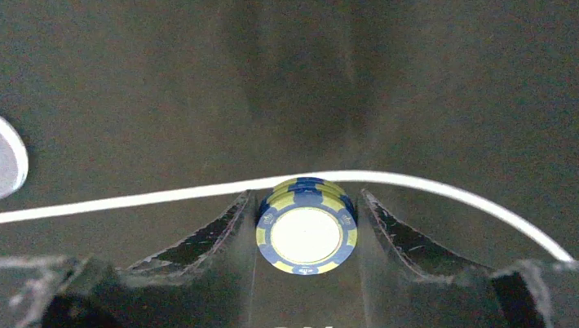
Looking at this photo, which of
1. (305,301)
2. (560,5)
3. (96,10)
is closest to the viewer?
(560,5)

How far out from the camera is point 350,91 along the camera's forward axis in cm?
15.6

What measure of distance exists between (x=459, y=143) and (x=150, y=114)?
0.486 feet

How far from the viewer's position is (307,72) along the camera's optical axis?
156mm

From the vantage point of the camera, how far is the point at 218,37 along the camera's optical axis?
15.8 cm

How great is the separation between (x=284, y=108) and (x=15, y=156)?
0.151 meters

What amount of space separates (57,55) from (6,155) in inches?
2.67

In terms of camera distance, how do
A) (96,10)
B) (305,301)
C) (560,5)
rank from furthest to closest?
(305,301) > (96,10) > (560,5)

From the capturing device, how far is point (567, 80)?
0.138m

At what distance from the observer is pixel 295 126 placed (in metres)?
0.166

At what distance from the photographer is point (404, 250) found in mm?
83

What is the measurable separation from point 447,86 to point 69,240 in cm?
22.3

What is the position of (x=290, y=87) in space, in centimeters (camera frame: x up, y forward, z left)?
(3.5, 16.0, -0.1)

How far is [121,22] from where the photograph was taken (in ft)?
0.533

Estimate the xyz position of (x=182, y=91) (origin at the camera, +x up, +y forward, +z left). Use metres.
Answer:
(0.034, 0.169, 0.051)

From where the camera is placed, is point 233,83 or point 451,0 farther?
point 233,83

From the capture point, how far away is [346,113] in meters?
0.160

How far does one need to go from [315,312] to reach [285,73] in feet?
0.442

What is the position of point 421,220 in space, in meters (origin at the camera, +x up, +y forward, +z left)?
(-0.028, 0.172, -0.066)

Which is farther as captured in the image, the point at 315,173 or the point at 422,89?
the point at 315,173

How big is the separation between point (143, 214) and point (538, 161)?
0.201 m

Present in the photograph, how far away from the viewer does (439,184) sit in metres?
0.164
